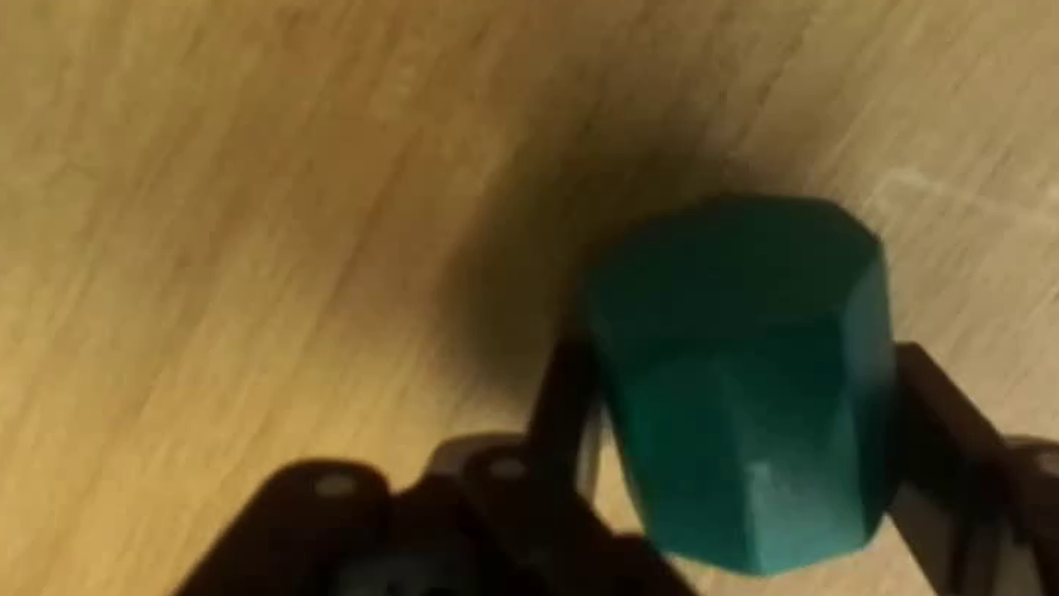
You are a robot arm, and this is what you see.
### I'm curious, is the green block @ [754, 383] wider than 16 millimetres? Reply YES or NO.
YES

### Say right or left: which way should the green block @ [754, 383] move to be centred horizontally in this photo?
left

